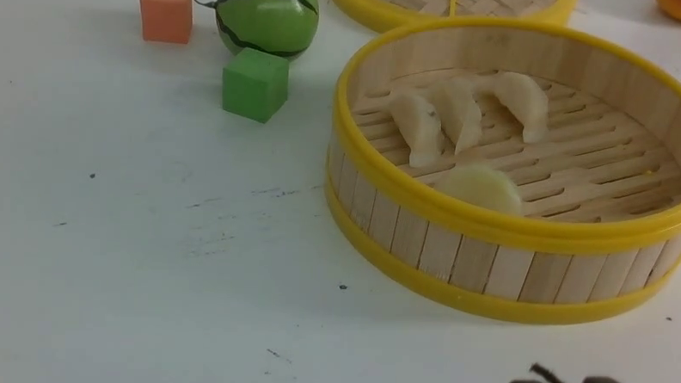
Does the width of the cube at [255, 73] exceed 11 centimetres? no
